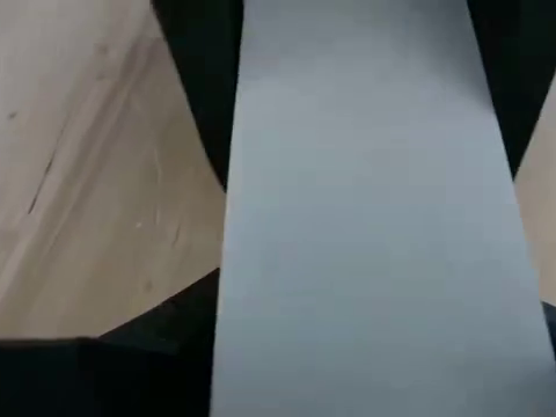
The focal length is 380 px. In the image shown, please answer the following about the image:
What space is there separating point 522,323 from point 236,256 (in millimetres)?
49

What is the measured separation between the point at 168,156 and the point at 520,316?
0.12 metres

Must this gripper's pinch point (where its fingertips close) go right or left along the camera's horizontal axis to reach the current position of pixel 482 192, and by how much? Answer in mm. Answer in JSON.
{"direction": "right", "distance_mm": 21}

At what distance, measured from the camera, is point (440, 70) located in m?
0.07

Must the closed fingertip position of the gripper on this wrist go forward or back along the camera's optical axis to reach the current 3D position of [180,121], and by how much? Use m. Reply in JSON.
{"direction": "forward", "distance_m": 0.038}

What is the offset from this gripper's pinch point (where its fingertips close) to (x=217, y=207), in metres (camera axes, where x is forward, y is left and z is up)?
(0.025, 0.038, 0.021)

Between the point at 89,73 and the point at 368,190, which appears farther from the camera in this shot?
the point at 89,73

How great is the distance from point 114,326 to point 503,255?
0.361 feet

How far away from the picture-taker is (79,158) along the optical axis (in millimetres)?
141

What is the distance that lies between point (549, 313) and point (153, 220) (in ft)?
0.39

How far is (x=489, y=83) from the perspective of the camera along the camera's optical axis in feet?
0.24

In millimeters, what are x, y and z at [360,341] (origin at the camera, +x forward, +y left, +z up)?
(58, -13, -21)

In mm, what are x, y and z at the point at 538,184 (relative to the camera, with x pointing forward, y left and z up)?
(133, -97, 9)

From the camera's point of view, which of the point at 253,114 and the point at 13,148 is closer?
the point at 253,114

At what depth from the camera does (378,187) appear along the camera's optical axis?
6.9cm

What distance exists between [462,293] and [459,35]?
2.07 inches

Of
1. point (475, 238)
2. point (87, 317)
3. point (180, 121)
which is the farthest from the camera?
point (180, 121)

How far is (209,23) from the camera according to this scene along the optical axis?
0.07 m

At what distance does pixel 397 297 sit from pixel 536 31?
5.7 centimetres

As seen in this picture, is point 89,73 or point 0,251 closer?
point 0,251

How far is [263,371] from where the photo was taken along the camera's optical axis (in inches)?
2.24

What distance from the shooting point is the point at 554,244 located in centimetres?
12.3

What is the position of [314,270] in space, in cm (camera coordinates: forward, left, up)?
(6.3, -0.6, -1.1)

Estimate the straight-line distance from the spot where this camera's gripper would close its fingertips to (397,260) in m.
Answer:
0.05

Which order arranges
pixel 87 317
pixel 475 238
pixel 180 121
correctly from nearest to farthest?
1. pixel 475 238
2. pixel 87 317
3. pixel 180 121

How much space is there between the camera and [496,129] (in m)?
0.07

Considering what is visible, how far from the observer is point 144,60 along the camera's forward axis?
0.16 metres
